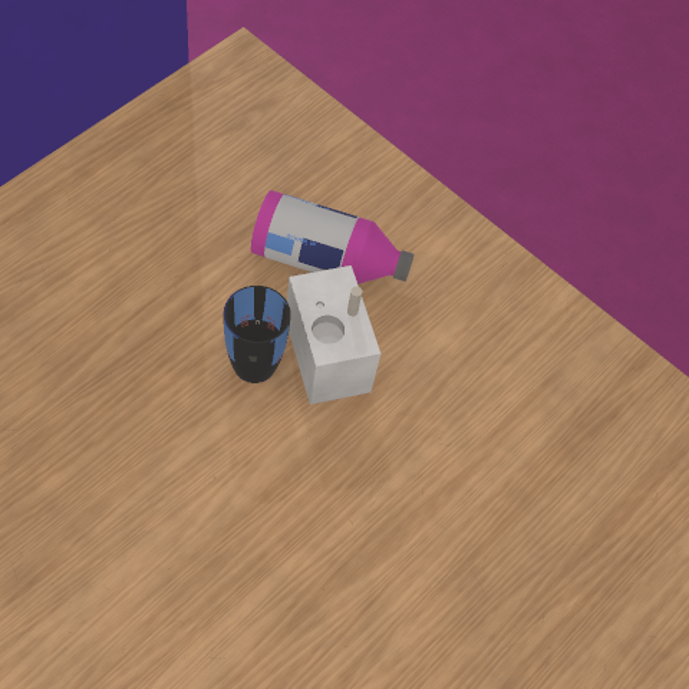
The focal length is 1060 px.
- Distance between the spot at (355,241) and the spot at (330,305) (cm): 8.8 centimetres
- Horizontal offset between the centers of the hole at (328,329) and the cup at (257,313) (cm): 6.7 centimetres
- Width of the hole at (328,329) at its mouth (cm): 3.1 centimetres
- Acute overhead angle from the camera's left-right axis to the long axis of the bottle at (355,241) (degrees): 18°
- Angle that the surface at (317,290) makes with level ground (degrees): 0°
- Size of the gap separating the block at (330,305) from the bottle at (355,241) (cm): 1.4 centimetres
